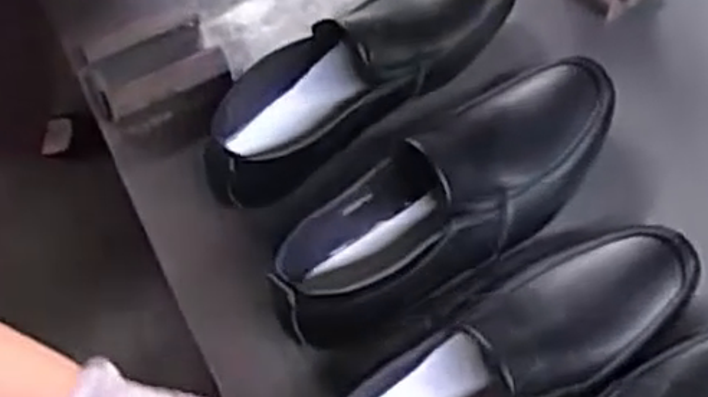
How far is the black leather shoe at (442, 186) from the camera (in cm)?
69.5
